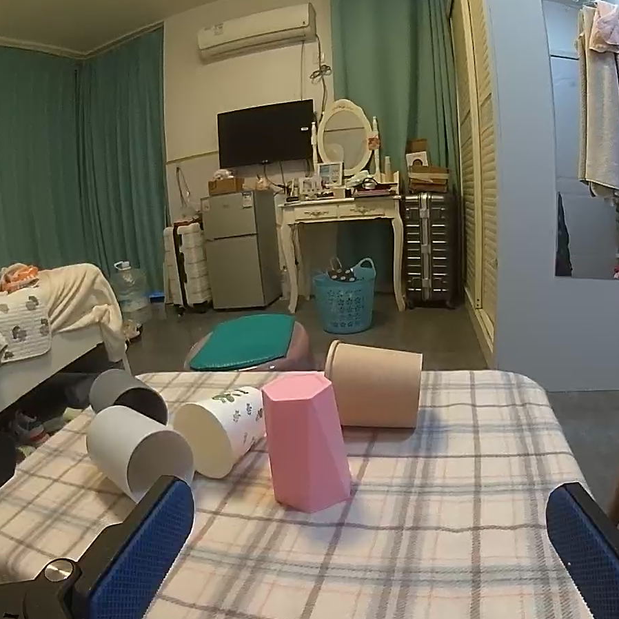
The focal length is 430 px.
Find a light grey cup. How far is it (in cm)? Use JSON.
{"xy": [135, 447], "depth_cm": 28.8}
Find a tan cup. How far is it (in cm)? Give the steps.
Pixel: (376, 393)
Endpoints: (368, 428), (374, 347)
Apparent span = sqrt((374 - 368)**2 + (428 - 347)**2) = 81 px
True span ~ 7.8 cm
Depth = focal length * true span / apparent span = 430 * 7.8 / 81 = 41.4 cm
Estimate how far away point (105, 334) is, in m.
1.60
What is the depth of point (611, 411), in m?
1.36
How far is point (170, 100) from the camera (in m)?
2.68
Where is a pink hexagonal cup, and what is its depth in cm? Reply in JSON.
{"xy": [305, 440], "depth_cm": 29.9}
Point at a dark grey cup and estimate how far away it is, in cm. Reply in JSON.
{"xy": [125, 397], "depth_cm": 38.1}
